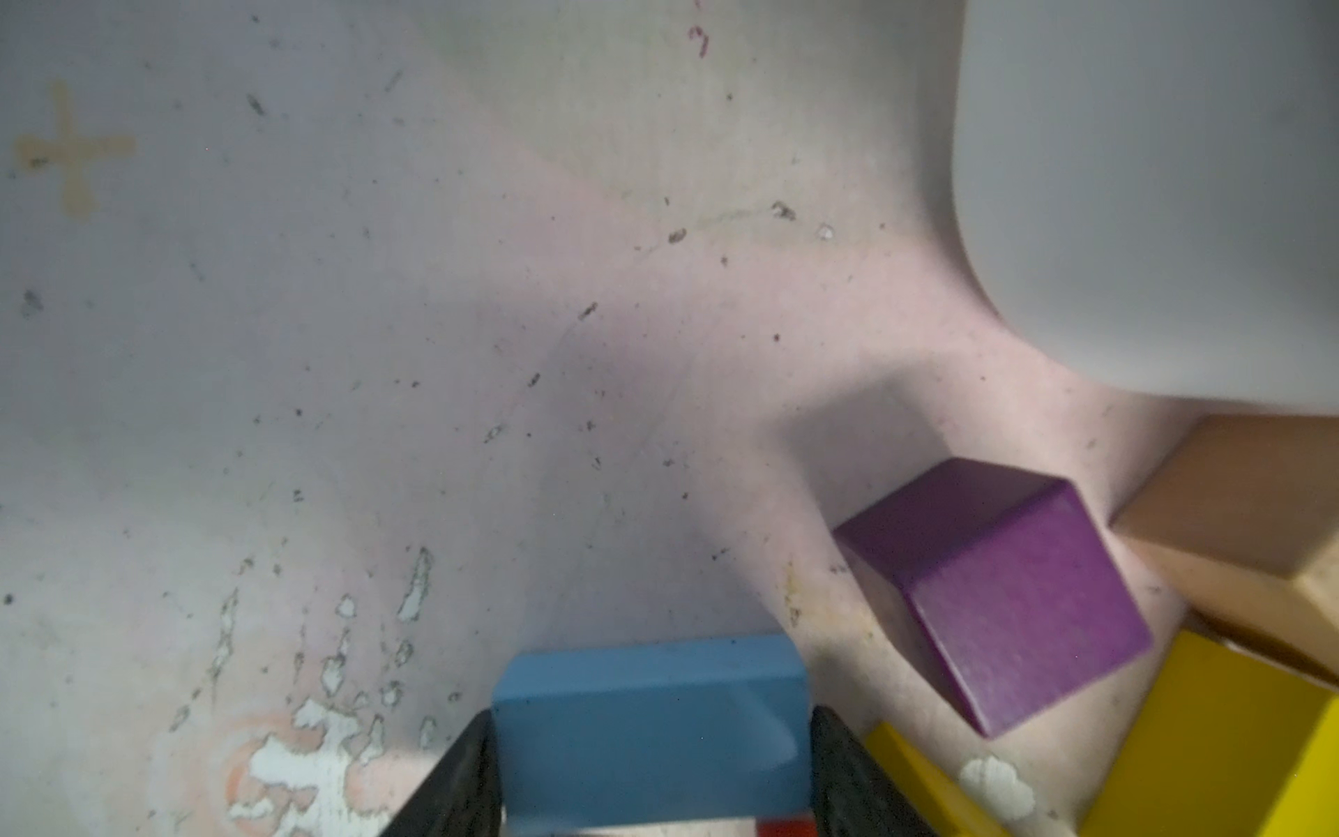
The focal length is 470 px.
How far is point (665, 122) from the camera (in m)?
0.091
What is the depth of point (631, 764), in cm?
8.5
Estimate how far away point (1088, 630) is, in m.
0.071
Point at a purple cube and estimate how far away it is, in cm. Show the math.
Position in the image: (999, 586)
Opposite edges: (922, 632), (1094, 525)
Apparent size = √((1094 - 922)² + (632 - 525)²) = 203 px
Physical size ≈ 3.0 cm
Depth = focal length × physical size / apparent size = 470 × 3.0 / 203 = 6.9 cm
